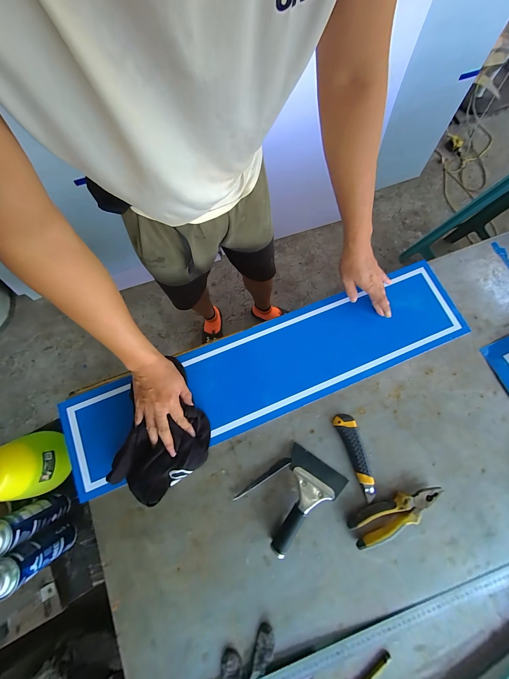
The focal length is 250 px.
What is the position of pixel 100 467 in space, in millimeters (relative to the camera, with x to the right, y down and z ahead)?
(-306, 254, 493)

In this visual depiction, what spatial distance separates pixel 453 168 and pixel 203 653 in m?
2.383

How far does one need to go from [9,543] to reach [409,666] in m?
0.756

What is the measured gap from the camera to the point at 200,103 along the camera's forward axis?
0.253 meters

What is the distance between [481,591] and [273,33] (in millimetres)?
867

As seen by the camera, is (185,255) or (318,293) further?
(318,293)

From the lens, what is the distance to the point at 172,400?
18.21 inches

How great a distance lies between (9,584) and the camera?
44.5 cm

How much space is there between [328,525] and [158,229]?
683mm

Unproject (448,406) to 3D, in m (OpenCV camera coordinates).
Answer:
(0.421, 0.145, 0.537)

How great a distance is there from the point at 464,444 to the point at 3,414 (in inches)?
69.62

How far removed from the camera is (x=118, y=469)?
44.9 cm

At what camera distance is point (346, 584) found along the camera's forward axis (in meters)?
0.450

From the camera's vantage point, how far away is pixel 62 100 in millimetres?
198

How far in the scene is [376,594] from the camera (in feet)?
1.462

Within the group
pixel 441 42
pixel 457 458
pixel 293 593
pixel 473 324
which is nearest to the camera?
pixel 293 593

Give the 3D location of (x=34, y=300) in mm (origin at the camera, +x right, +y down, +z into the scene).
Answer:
(-1207, -214, 1357)

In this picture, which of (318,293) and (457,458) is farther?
(318,293)

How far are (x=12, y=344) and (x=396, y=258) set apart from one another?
2.172m

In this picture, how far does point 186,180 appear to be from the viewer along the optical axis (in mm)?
344

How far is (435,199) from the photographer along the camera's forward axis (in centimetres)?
153.8

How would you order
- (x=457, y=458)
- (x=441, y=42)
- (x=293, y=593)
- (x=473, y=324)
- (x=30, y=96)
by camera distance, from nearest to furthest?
(x=30, y=96)
(x=293, y=593)
(x=457, y=458)
(x=473, y=324)
(x=441, y=42)
